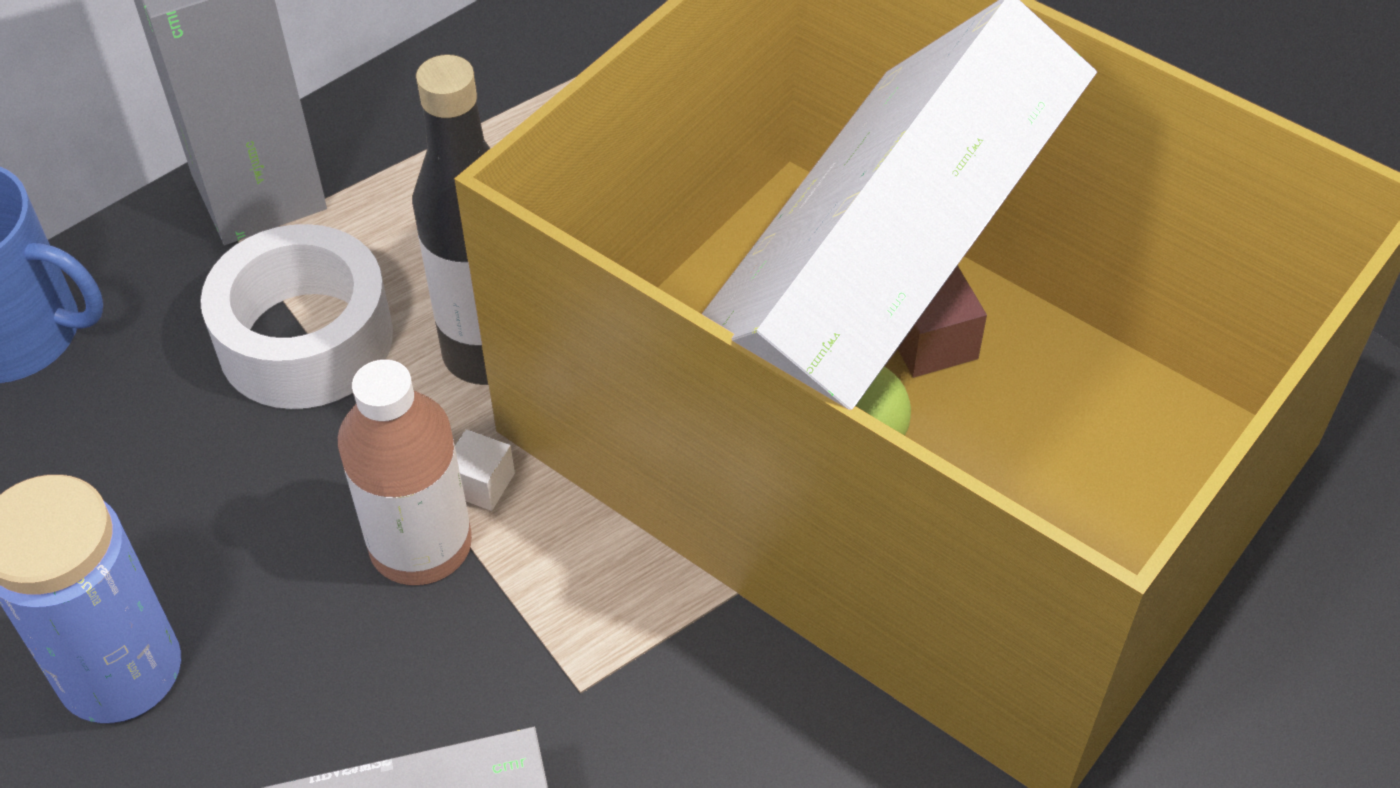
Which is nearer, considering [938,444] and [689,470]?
[689,470]

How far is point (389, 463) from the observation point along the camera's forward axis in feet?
3.035

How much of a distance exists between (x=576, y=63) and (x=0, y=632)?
22.08 inches

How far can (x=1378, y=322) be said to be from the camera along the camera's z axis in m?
2.271

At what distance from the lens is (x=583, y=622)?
3.272ft

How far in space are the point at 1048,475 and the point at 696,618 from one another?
0.757 ft

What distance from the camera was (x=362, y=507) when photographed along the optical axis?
37.90 inches

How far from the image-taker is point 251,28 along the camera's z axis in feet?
3.459

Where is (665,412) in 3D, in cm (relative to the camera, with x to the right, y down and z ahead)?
(-1.8, 1.0, 92.2)

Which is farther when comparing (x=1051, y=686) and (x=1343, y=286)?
(x=1343, y=286)

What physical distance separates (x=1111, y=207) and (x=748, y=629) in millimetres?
328

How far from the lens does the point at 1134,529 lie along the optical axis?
1030 mm

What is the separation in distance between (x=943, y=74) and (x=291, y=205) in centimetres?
50.6

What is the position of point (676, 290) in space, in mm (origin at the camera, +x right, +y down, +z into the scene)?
(-15, -67, 1143)

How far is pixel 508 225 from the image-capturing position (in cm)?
89.9

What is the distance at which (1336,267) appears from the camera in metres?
0.962

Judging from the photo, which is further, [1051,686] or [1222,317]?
[1222,317]
